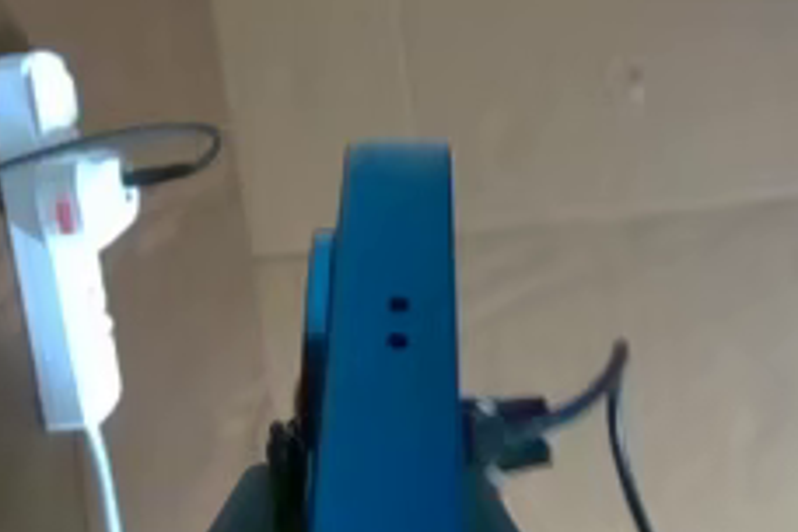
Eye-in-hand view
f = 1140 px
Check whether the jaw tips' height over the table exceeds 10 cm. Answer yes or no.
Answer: Yes
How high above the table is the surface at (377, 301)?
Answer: Roughly 28.1 cm
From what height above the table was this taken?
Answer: Roughly 29.7 cm
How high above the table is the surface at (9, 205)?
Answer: Roughly 0.0 cm
